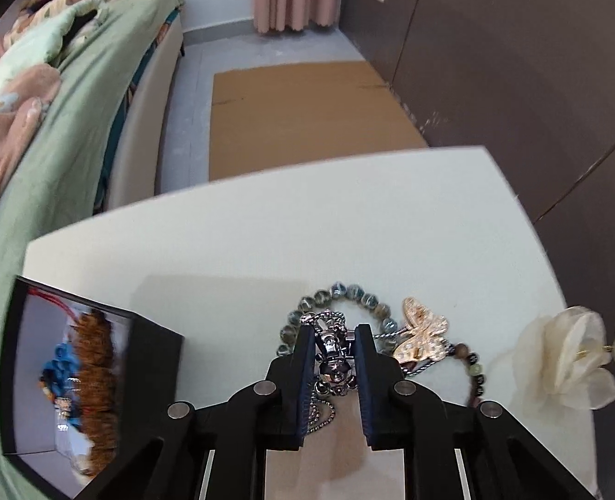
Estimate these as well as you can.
Q: Taking 1100mm as the threshold, is the spot at (469,132) beyond it from the camera? Write 1 for yes and 0 for no.
A: 0
Q: What's the distance to the white worktop at (284,234) from the camera position (millimetres)? No need to be exact.
A: about 175mm
Q: Depth check: is the spot at (273,262) in front of the spot at (335,453) from the camera's point of view? Write 1 for yes and 0 for no.
A: 0
Q: The spot at (400,332) to the spot at (451,78), how far (millimetres)? No need to be exact.
A: about 770mm
